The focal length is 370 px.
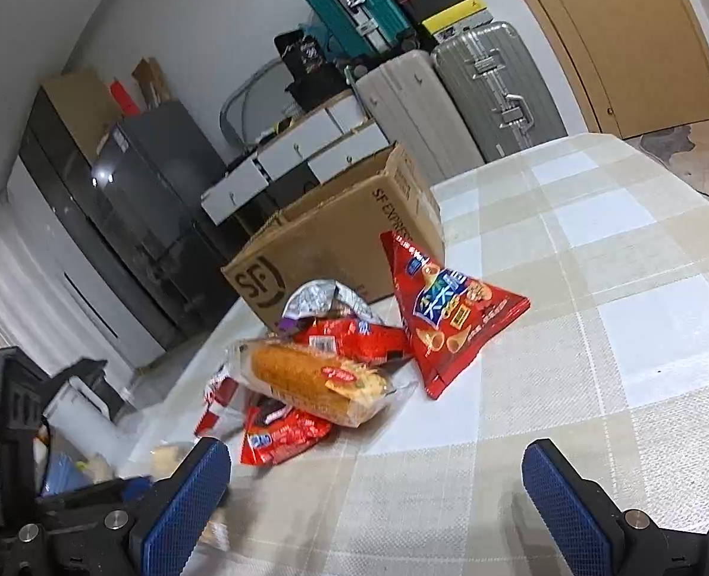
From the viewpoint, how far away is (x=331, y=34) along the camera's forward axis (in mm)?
1352

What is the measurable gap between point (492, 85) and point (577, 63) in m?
0.782

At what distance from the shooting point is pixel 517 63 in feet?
3.527

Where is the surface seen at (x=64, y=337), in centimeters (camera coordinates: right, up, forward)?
(-282.4, -34.7, 269.4)

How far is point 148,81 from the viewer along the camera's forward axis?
193.7 centimetres

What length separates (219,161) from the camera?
222.8 centimetres

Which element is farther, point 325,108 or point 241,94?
point 241,94

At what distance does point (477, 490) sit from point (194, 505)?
12.3cm

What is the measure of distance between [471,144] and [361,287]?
4.012 ft

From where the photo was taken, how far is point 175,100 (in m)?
2.014

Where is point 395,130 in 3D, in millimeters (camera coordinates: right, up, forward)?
(156, 649, 1390)

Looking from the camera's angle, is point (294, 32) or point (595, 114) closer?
point (294, 32)

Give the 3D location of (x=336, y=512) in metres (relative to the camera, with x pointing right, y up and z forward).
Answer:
(-0.011, -0.121, 0.171)

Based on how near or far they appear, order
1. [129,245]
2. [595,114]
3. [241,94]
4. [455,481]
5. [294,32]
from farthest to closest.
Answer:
1. [129,245]
2. [241,94]
3. [595,114]
4. [294,32]
5. [455,481]

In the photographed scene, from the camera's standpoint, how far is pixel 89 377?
148.4 cm

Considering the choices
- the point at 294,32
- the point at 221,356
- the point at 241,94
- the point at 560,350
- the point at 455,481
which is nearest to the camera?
the point at 455,481

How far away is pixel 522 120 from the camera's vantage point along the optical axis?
3.910 feet

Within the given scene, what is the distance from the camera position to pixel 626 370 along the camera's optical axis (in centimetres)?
14.0

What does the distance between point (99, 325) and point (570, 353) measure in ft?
12.693

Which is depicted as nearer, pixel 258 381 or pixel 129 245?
pixel 258 381

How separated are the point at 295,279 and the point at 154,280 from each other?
2.504 metres

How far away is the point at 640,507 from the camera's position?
8.6 centimetres

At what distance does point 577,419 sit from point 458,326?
0.289ft
